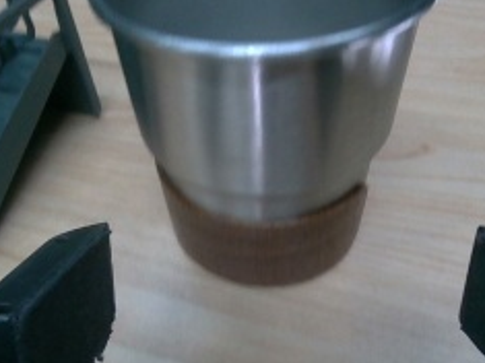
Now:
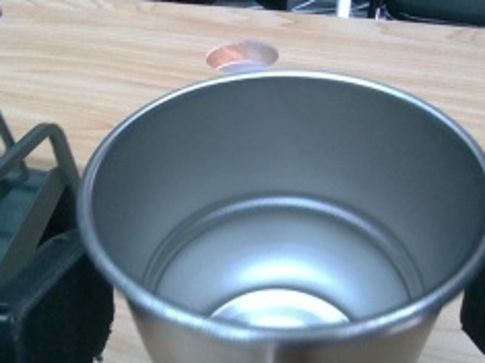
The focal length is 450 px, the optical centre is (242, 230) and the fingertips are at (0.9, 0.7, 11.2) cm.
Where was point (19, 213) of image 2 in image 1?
[25, 73]
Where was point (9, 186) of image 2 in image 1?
[16, 48]
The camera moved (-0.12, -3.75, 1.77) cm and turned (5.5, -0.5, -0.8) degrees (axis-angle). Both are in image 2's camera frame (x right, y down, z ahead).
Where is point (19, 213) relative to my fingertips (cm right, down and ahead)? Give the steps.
Same point in image 1: (25, 73)
Lens distortion: small
Corrected for the turn = (25, 73) rotated by (-5.5, 0.5, 0.8) degrees = (38, 118)
Parallax in y = 118 - 213 = -95 px
Pixels from centre = 118 - 230 = -112 px
Depth = (focal length * move down - pixels from centre * move ahead) / parallax = (450 * (-3.75) - (-112) * 1.77) / (-95) = (-1687.5 - (-198.24)) / (-95) = -1489.26 / (-95) = 15.7 cm
Right of the camera = (x - centre x) * depth / focal length = (19 - 242) * 15.7 / 450 = -7.8 cm
Down from the camera = (y - centre y) * depth / focal length = (213 - 230) * 15.7 / 450 = -0.6 cm
From the fingertips = (right, down, depth) - fingertips = (-7.8, -0.6, 15.7) - (0.9, 0.7, 11.2) = (-8.7, -1.3, 4.5) cm
Is that point where the fingertips would close? no
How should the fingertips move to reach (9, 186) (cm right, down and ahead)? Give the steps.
Same point in image 1: (16, 48)
Lens distortion: small
Corrected for the turn = (16, 48) rotated by (-5.5, 0.5, 0.8) degrees = (30, 94)
Parallax in y = 94 - 186 = -92 px
Pixels from centre = 94 - 230 = -136 px
Depth = (focal length * move down - pixels from centre * move ahead) / parallax = (450 * (-3.75) - (-136) * 1.77) / (-92) = (-1687.5 - (-240.72)) / (-92) = -1446.78 / (-92) = 15.7 cm
Right of the camera = (x - centre x) * depth / focal length = (9 - 242) * 15.7 / 450 = -8.1 cm
Down from the camera = (y - centre y) * depth / focal length = (186 - 230) * 15.7 / 450 = -1.5 cm
From the fingertips = (right, down, depth) - fingertips = (-8.1, -1.5, 15.7) - (0.9, 0.7, 11.2) = (-9.0, -2.2, 4.5) cm
Is that point where the fingertips would close? no
